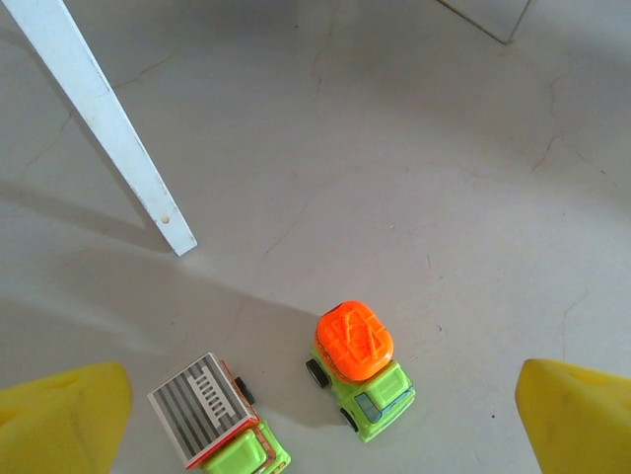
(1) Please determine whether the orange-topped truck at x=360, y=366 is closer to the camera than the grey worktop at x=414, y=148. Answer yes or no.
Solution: Yes
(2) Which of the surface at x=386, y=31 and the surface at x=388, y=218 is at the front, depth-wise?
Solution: The surface at x=388, y=218
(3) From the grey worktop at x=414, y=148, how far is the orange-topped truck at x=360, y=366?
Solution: Approximately 5.9 inches
